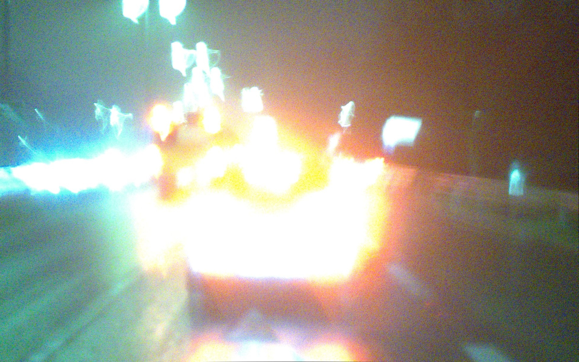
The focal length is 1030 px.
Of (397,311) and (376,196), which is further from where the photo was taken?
(376,196)

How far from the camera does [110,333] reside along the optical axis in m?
8.90

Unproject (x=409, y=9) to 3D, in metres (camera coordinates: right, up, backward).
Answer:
(4.15, 5.69, -35.24)

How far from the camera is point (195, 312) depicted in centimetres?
990

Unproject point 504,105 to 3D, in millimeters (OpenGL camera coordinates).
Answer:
(7233, 2378, -34534)

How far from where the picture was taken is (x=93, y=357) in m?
7.77

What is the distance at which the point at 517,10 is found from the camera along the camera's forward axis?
1260 inches

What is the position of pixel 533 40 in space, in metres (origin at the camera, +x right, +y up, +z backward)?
(8.08, 4.45, -33.89)

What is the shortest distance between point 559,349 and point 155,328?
11.2 feet

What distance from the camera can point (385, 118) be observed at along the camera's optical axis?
179 ft

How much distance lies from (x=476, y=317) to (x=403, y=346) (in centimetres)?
187

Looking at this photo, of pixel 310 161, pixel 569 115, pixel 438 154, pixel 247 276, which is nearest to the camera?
pixel 247 276

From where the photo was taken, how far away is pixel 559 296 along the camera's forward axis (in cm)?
1149

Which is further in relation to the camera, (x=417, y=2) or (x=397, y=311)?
(x=417, y=2)

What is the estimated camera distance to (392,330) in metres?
9.19

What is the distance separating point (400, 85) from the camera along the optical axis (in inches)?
2146

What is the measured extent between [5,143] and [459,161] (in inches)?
1252

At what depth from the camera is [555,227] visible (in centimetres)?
2142

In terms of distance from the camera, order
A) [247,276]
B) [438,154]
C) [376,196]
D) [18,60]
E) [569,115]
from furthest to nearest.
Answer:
[438,154] → [376,196] → [569,115] → [18,60] → [247,276]

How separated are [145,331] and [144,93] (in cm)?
4921

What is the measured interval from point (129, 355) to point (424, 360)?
2259 mm

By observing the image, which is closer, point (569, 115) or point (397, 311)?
point (397, 311)

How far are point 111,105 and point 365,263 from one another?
48.6m
